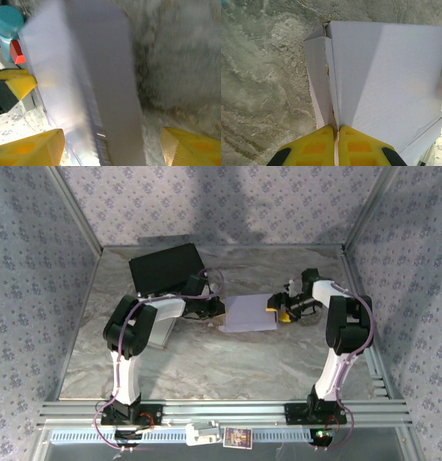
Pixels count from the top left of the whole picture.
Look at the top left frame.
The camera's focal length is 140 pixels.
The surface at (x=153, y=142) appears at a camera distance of 12.5 cm.
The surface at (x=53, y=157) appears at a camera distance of 7.8 cm.
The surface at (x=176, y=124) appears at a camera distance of 10.2 cm.
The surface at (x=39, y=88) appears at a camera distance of 20.6 cm.
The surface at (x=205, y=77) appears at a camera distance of 7.8 cm.
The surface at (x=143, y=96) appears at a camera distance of 11.5 cm.
